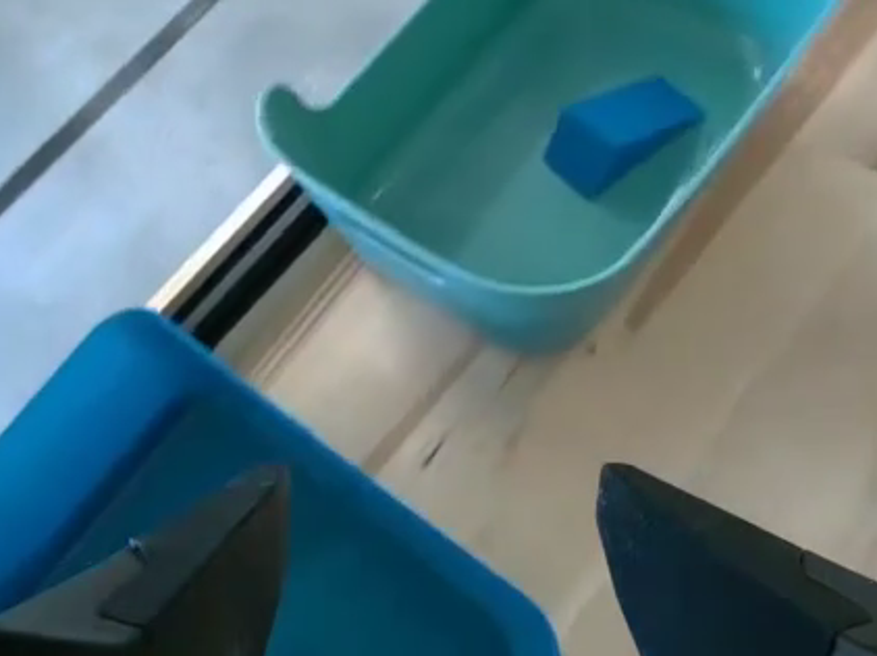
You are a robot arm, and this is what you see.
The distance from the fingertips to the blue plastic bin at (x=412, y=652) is 0.15 metres.
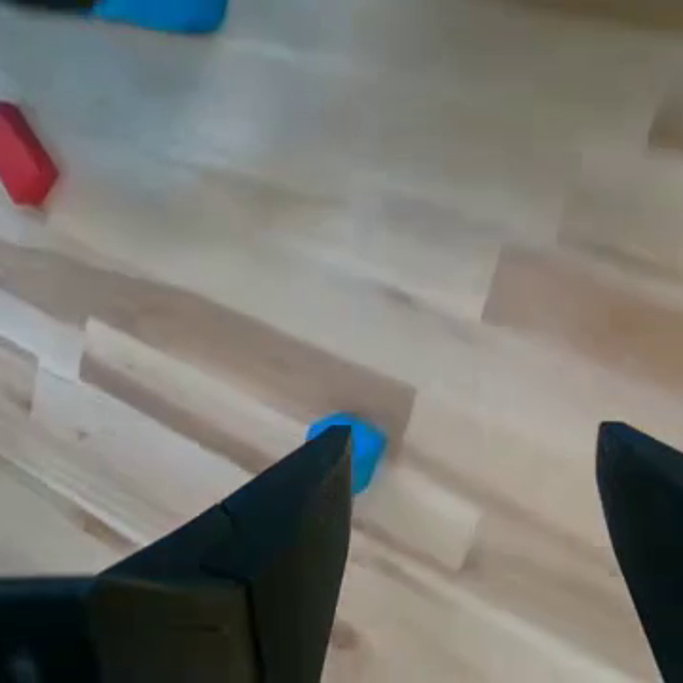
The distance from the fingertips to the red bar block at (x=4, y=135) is 0.42 metres.
